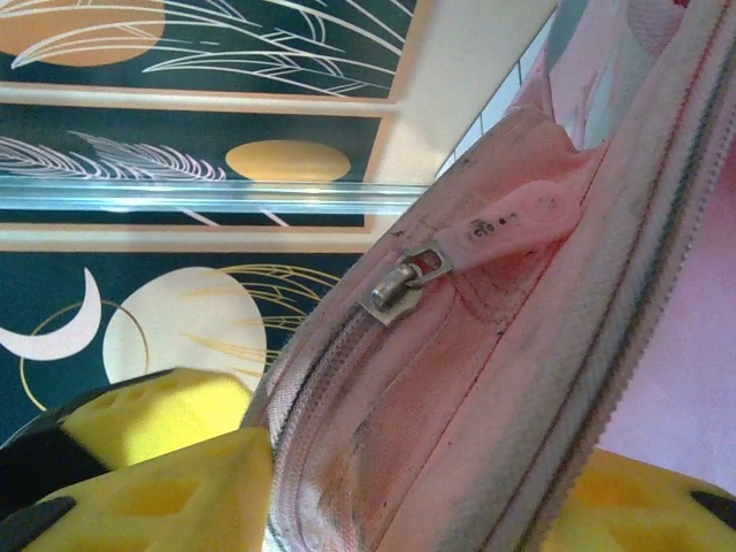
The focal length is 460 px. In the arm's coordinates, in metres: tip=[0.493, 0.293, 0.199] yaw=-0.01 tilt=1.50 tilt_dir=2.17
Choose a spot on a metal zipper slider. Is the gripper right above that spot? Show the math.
Metal zipper slider: at (401, 284)
Spot straight below the gripper: (377, 448)
Error right in the image ≈ 0.017 m
Error up in the image ≈ 0.029 m
Image right, in the arm's axes = (cos(yaw), sin(yaw)) = (cos(-0.01), sin(-0.01)) = (1.000, -0.010)
Image up, in the arm's axes = (-sin(yaw), cos(yaw)) = (0.010, 1.000)
Move = error right × image right + error up × image up = 0.017 × (1.000, -0.010) + 0.029 × (0.010, 1.000) = (0.017, 0.029) m
New position = tip + move = (0.493, 0.293) + (0.017, 0.029) = (0.510, 0.322) m
Distance to move = √(0.017² + 0.029²) = 0.034 m
Lined up (within 0.02 m)? 0.034 ≥ 0.02, so no
